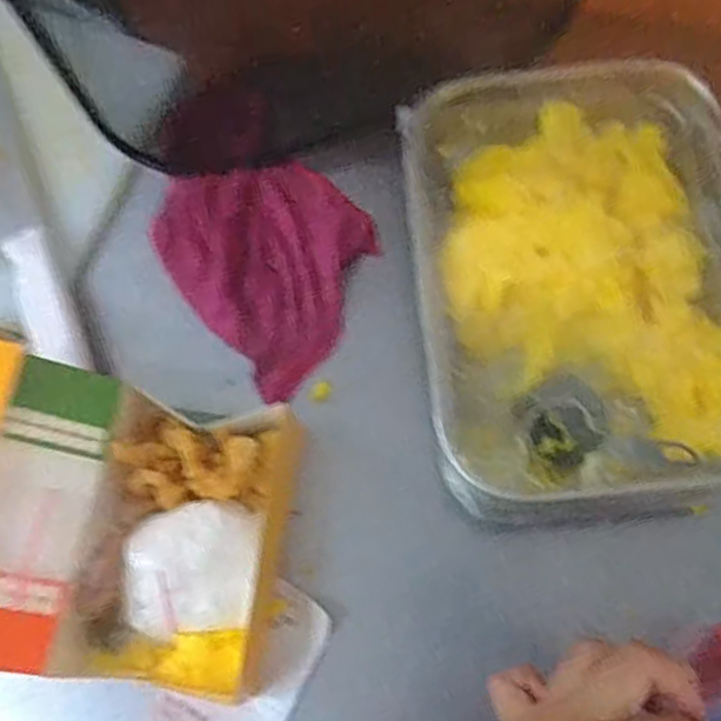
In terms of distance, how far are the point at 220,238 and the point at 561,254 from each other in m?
0.240

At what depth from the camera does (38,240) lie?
506 mm

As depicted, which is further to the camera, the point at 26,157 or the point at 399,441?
the point at 26,157

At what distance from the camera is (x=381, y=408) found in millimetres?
480

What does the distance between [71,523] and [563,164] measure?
0.393m

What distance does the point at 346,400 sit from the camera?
1.577ft

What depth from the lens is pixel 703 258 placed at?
449 millimetres

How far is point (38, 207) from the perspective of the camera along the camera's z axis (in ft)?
1.716

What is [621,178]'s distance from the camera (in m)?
0.474

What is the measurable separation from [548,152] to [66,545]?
405 mm

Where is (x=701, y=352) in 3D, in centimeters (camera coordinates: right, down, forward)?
(21.6, -0.5, 43.4)

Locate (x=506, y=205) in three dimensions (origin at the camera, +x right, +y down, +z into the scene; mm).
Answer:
(96, -100, 465)

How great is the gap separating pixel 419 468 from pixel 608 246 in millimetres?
189

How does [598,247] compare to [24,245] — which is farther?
[24,245]

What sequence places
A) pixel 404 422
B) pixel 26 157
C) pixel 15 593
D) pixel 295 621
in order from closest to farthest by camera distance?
pixel 15 593
pixel 295 621
pixel 404 422
pixel 26 157

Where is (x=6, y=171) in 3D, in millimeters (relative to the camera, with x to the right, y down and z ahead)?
(-257, -136, 536)

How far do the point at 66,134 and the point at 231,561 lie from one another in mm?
349

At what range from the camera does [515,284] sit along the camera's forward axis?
0.441 m

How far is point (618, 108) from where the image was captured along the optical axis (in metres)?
0.497

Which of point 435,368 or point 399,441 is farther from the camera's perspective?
point 399,441

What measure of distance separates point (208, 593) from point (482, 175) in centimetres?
33.1

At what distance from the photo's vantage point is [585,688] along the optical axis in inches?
11.10

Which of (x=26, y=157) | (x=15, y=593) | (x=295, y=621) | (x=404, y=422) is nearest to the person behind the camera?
(x=15, y=593)
